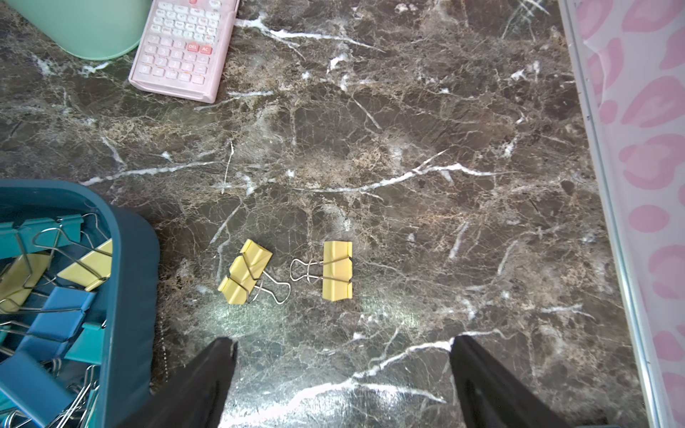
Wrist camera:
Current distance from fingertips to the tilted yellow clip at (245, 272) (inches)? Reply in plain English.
The tilted yellow clip at (245, 272) is 5.6 inches away.

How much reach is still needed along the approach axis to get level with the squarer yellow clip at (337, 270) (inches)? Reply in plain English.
Something like 4.4 inches.

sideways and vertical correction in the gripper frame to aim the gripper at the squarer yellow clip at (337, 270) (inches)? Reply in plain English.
The sideways and vertical offset from the gripper's axis to the squarer yellow clip at (337, 270) is 0.1 inches left and 2.1 inches down.

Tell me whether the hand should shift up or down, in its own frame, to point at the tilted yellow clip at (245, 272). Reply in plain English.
For pointing at the tilted yellow clip at (245, 272), the required vertical shift in the gripper frame is down.

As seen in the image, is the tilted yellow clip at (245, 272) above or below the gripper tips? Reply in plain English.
The tilted yellow clip at (245, 272) appears above the gripper tips in the image.

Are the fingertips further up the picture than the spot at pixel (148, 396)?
Yes.

